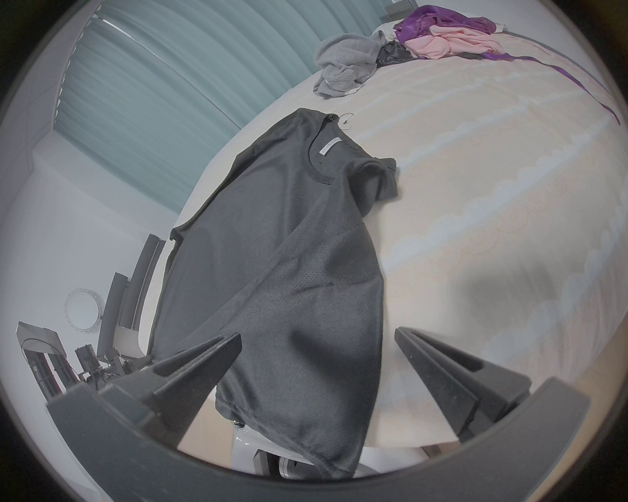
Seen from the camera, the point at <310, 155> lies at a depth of 208 mm.
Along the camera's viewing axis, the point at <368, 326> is 95 mm out.
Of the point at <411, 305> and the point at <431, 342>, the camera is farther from the point at <411, 305>.
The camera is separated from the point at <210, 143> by 1350 mm.
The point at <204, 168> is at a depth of 1567 mm.
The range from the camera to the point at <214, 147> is 1388 mm.
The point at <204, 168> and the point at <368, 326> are 2151 mm apart.
